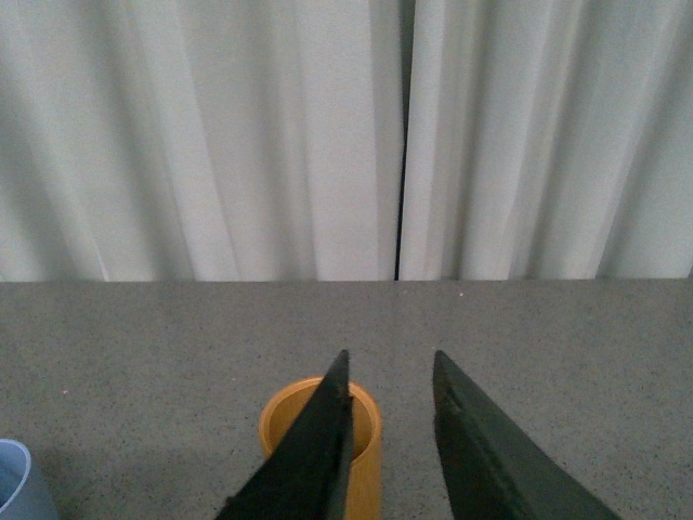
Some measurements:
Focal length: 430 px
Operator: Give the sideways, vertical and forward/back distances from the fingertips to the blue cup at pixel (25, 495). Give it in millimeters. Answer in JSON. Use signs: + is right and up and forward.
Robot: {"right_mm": -217, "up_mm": -199, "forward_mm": 89}
